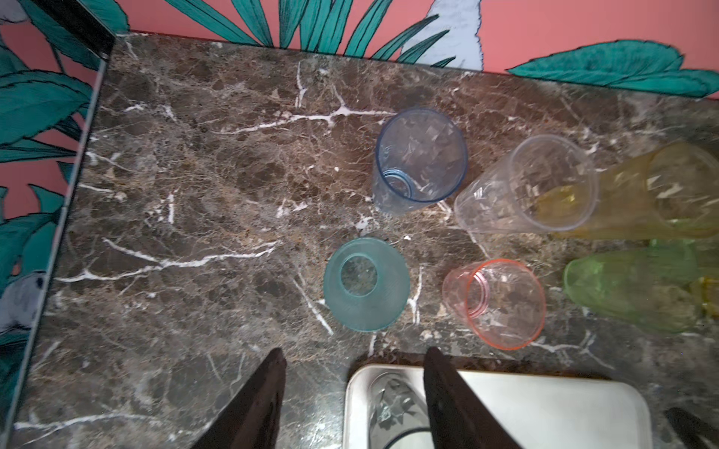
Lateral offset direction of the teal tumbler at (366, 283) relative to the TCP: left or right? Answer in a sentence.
The lateral correction needed for the teal tumbler at (366, 283) is to the right.

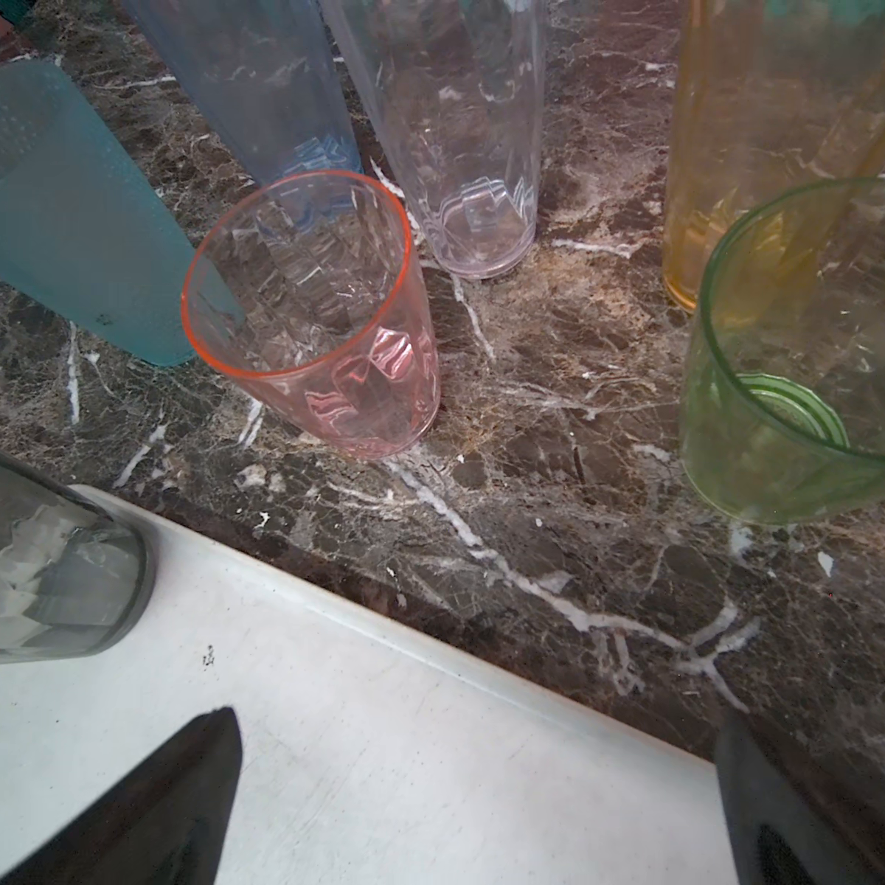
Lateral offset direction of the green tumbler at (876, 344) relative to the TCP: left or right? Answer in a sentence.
The lateral correction needed for the green tumbler at (876, 344) is to the right.

